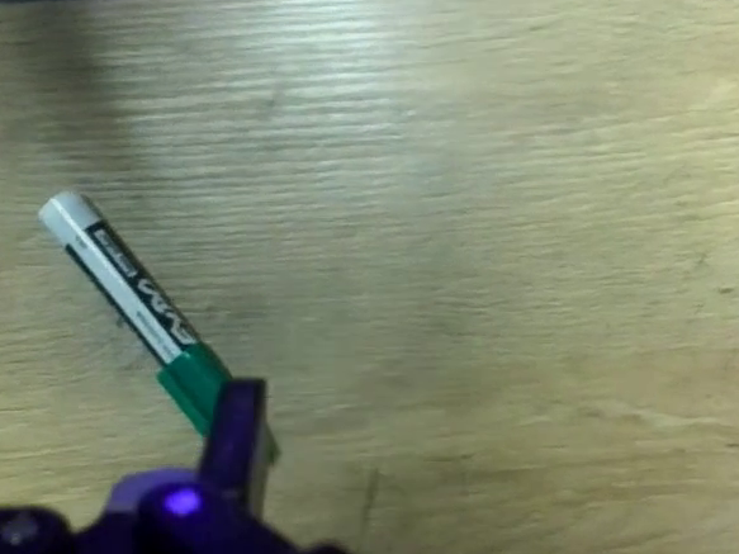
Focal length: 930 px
Now find how far the thin green-capped white-and-black plastic-looking marker at (134, 298) is from the spot at (456, 398). Measure in inches. Answer in JSON.
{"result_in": 5.2}
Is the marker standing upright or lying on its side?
lying on its side
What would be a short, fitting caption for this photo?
Green-capped marker on a wooden surface
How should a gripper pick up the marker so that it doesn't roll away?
Close the jaws gently on both sides of its barrel, near the middle.
